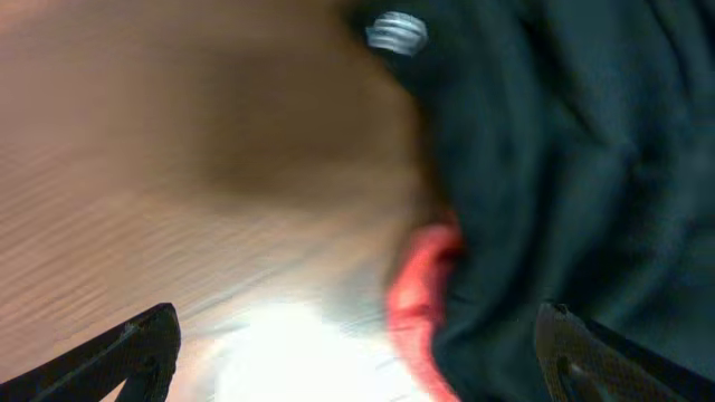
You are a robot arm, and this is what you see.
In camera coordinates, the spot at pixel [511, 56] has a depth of 18.4 centimeters.
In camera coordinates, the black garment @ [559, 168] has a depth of 18.8 centimeters.
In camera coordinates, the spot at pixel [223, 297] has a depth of 18.3 centimeters.
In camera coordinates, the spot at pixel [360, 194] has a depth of 19.1 centimeters.
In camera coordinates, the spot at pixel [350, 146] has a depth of 19.0 centimeters.
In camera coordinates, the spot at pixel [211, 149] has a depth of 18.3 centimeters.
